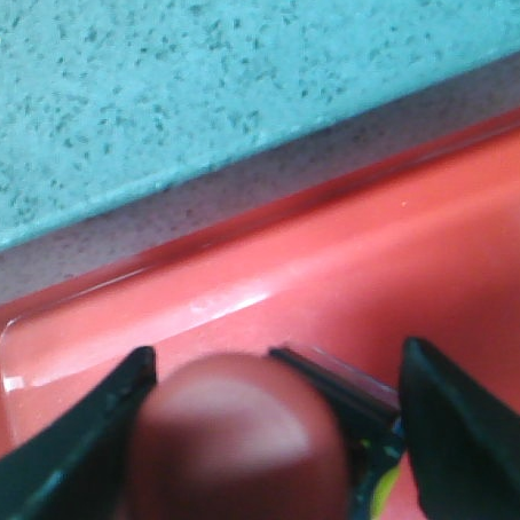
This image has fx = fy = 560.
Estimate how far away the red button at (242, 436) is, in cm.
9.4
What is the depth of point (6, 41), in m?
0.140
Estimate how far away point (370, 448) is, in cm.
10.8
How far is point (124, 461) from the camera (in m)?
0.087
